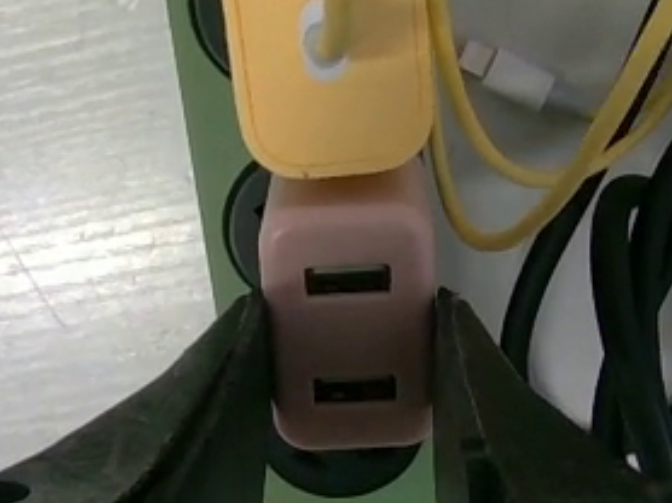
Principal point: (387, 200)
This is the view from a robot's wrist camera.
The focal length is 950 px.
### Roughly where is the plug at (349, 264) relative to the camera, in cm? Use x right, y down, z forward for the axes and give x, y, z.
(-0.6, 0.9, 13.7)

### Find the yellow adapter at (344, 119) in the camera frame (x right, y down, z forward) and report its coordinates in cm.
(-0.6, -1.1, 13.1)

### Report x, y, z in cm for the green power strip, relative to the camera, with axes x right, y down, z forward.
(-1.4, 6.5, 20.8)

